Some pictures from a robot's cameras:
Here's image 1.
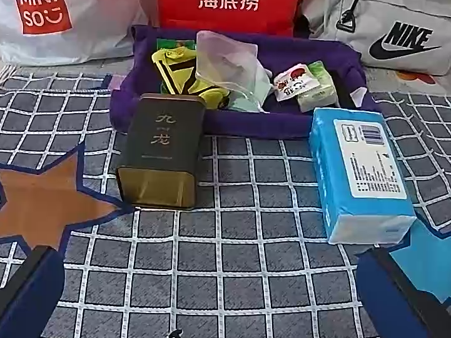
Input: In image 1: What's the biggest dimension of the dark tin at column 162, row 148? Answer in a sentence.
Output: The span of the dark tin at column 162, row 148 along its longest direction is 13.0 centimetres.
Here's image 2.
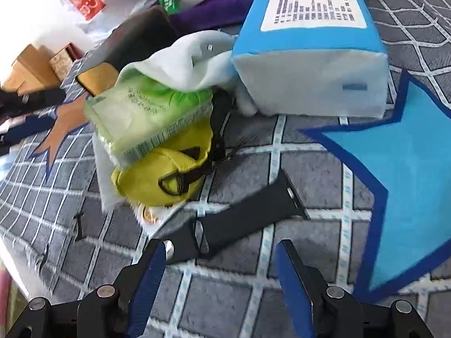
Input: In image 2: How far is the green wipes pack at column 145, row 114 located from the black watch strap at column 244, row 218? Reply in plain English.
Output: Straight-line distance, the green wipes pack at column 145, row 114 to the black watch strap at column 244, row 218: 8.2 centimetres.
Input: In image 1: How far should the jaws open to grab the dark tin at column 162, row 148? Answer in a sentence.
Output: The physical width of the dark tin at column 162, row 148 comes out to 7.7 centimetres.
